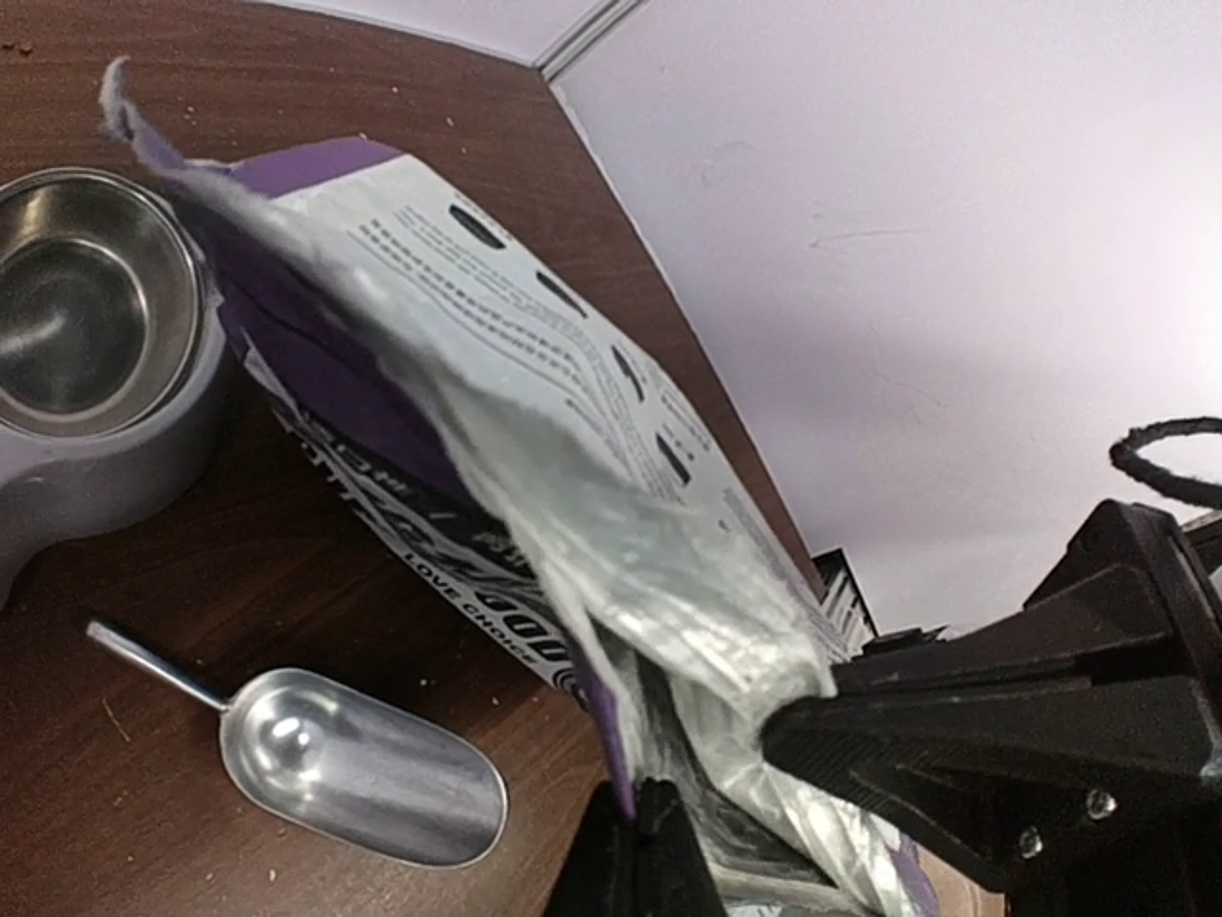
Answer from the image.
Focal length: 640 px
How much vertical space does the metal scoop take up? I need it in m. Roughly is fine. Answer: 0.06
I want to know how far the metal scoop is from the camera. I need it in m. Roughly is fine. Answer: 0.20
